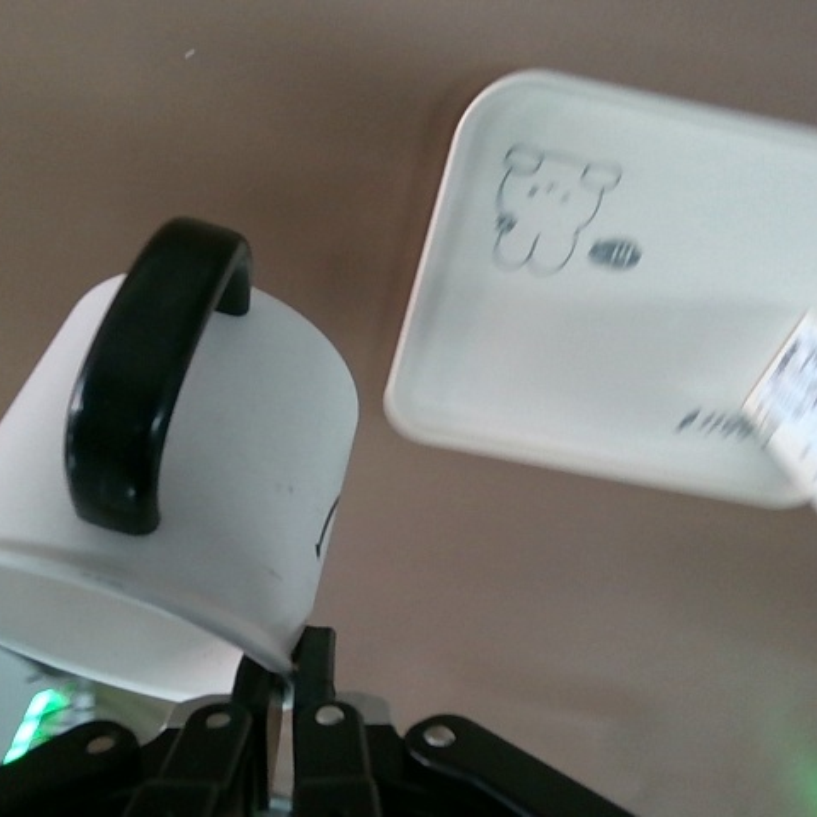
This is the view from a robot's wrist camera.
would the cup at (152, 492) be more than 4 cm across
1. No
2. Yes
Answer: 2
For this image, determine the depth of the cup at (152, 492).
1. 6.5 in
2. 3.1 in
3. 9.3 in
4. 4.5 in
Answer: 4
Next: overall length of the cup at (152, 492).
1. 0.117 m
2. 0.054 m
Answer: 1
